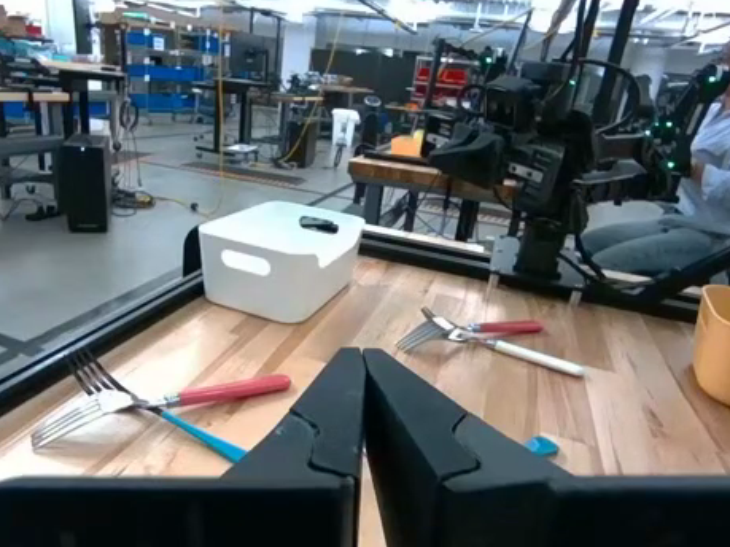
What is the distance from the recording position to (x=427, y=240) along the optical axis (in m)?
0.855

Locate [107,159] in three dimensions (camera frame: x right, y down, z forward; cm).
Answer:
(-169.9, -75.1, 326.1)

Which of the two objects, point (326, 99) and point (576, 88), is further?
point (326, 99)

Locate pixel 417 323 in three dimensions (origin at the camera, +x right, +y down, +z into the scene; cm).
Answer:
(5.7, 5.6, 58.5)

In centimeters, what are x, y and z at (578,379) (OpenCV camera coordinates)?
(20.4, 10.2, 51.4)

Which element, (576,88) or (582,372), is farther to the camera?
(576,88)

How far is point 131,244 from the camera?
3.162 metres

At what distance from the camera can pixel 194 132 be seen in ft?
18.857

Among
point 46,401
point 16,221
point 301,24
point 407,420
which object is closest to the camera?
point 407,420

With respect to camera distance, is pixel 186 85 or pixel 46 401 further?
pixel 186 85

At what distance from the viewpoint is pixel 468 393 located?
46.1 cm

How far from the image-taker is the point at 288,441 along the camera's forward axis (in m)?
0.064

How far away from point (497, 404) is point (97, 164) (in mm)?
3448

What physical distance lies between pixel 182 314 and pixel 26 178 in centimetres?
366.0

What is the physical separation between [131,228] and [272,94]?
232.1 centimetres

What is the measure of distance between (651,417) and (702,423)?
43 millimetres

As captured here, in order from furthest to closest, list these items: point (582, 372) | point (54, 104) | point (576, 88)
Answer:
point (54, 104) → point (576, 88) → point (582, 372)

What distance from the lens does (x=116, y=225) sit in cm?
349.8

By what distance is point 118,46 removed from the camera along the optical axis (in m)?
4.649

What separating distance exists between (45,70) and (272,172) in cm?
230.9

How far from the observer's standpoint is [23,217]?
3363 millimetres

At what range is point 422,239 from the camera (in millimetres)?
867

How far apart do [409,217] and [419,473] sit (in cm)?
264.3
